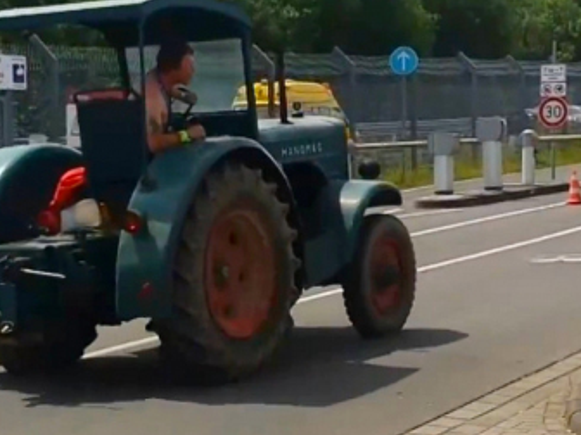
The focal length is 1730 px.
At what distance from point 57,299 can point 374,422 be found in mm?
2217

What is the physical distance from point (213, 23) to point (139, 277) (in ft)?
6.73

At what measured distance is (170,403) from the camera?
9.95 meters

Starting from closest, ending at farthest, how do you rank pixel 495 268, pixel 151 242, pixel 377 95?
pixel 151 242
pixel 495 268
pixel 377 95

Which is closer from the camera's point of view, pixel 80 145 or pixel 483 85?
pixel 80 145

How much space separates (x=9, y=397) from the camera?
33.6 ft

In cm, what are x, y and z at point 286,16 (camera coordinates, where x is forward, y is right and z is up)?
(7385, -18, 862)

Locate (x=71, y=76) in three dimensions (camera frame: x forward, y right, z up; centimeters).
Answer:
(2421, -308, 199)

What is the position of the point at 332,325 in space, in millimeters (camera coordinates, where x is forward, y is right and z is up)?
(13197, 321, -822)

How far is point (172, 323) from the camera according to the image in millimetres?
10128

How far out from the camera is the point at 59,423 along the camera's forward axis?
30.8 ft

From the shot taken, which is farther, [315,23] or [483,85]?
[315,23]

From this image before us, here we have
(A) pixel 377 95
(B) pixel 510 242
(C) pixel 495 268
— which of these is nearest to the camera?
(C) pixel 495 268

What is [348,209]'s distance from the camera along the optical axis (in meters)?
12.0

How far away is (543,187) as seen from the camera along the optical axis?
32.5 m

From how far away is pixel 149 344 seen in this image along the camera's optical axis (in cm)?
1230

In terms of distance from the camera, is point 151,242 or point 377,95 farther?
point 377,95

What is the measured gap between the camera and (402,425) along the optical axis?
930cm

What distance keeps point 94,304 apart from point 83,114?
48.5 inches

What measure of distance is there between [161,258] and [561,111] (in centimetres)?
2509

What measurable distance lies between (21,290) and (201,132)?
58.1 inches

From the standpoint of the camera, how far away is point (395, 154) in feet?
118

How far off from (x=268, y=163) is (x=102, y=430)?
2480 mm
